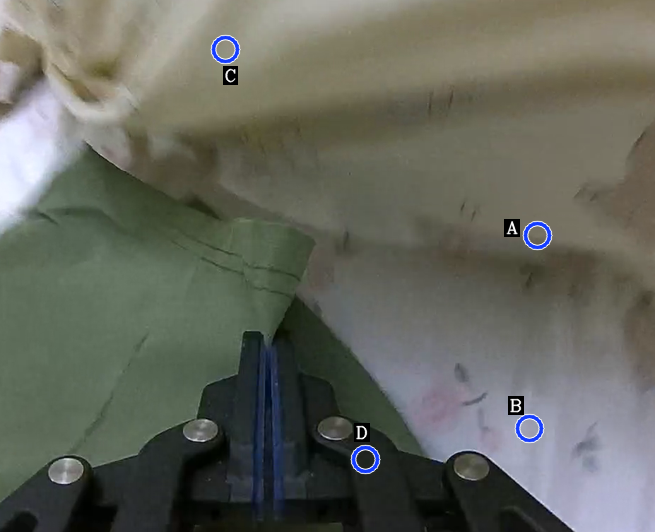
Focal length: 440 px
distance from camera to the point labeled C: 0.115 m
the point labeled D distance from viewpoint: 0.070 m
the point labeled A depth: 0.141 m
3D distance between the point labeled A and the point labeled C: 0.120 m
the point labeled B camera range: 0.147 m
